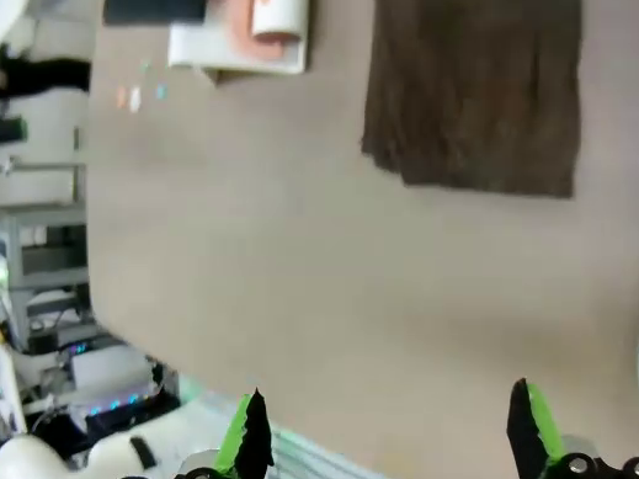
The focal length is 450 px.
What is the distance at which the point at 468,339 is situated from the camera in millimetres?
310

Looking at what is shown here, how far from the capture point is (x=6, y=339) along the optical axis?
5.516 feet

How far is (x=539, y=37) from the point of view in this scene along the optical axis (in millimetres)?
254

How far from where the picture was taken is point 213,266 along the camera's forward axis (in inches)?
18.93

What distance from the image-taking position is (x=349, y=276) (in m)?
0.371

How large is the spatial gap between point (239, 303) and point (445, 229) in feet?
0.775

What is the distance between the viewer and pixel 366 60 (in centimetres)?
34.6

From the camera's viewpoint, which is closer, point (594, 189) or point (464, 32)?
point (594, 189)

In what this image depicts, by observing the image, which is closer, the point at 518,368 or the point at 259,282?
the point at 518,368

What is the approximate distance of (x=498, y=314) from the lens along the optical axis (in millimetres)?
296

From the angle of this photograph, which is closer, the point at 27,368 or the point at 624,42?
the point at 624,42

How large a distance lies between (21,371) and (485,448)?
2166mm

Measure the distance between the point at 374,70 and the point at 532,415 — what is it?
0.290 metres

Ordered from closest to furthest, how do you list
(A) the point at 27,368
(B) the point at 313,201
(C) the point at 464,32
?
(C) the point at 464,32
(B) the point at 313,201
(A) the point at 27,368

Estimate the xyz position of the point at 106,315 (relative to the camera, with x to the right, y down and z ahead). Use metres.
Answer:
(-0.348, 0.121, 0.670)

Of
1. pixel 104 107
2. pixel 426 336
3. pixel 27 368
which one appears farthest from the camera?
pixel 27 368

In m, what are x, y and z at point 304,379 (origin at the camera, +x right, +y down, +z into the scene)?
(-0.013, 0.132, 0.410)

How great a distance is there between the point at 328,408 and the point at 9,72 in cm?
200.4

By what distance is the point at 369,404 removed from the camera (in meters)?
0.367

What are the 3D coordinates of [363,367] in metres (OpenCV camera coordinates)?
(0.038, 0.108, 0.369)

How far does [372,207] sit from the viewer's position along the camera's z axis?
1.157 ft

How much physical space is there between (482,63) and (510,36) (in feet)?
0.094

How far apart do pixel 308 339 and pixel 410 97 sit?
227mm
